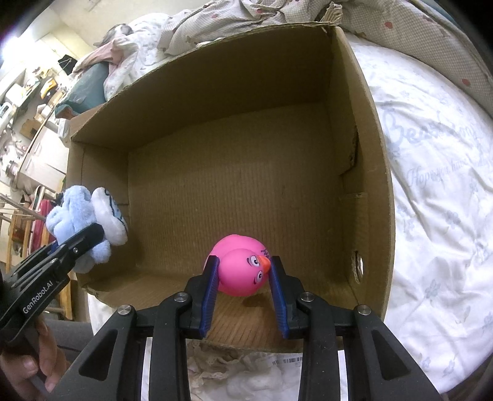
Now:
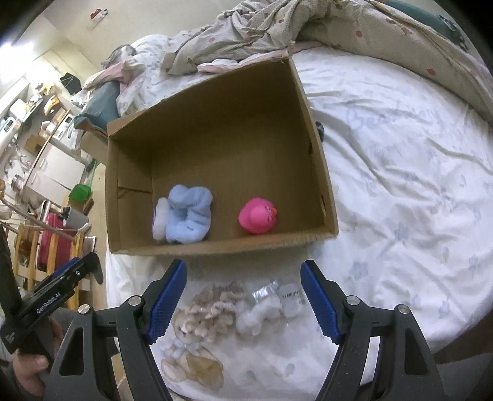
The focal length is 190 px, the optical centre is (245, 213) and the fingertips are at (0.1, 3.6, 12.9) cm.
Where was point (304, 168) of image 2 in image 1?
[334, 196]
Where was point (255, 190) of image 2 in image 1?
[258, 220]
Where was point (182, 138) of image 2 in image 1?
[166, 135]
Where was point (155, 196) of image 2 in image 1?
[131, 209]
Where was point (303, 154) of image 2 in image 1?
[332, 174]
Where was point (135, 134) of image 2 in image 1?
[103, 132]
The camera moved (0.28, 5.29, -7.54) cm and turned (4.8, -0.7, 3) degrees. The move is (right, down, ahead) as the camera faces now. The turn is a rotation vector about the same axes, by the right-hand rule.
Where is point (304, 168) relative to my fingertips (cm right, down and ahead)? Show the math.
In image 1: (334, 196)
Lens distortion: small
With the camera's turn undone = (334, 196) rotated by (-4.8, 0.7, -3) degrees = (336, 207)
Disparity in y = 207 - 168 = 39 px
Pixels from centre = 207 - 213 = -6 px
Depth = (focal length * move down - pixels from centre * move ahead) / disparity = (190 * 5.29 - (-6) * (-7.54)) / 39 = (1005.1 - 45.24) / 39 = 959.86 / 39 = 24.6 cm
Right of the camera ≈ 8.2 cm
Down from the camera ≈ -6.3 cm
Offset = (right, down, depth) - fingertips = (8.2, -6.3, 24.6) - (0.1, 3.6, 12.9) = (8.1, -9.9, 11.7) cm
Would closing now pinch that exact spot? no
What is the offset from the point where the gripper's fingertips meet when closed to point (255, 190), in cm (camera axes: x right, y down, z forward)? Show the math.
In image 1: (258, 220)
Lens distortion: small
With the camera's turn undone = (258, 220) rotated by (-4.8, 0.7, -3) degrees = (261, 235)
Disparity in y = 235 - 190 = 45 px
Pixels from centre = 235 - 213 = 22 px
Depth = (focal length * move down - pixels from centre * move ahead) / disparity = (190 * 5.29 - 22 * (-7.54)) / 45 = (1005.1 - (-165.88)) / 45 = 1170.98 / 45 = 26.0 cm
Right of the camera = (x - centre x) * depth / focal length = (255 - 245) * 26.0 / 190 = 1.4 cm
Down from the camera = (y - centre y) * depth / focal length = (190 - 213) * 26.0 / 190 = -3.1 cm
Offset = (right, down, depth) - fingertips = (1.4, -3.1, 26.0) - (0.1, 3.6, 12.9) = (1.3, -6.7, 13.1) cm
Would closing now pinch that exact spot? no
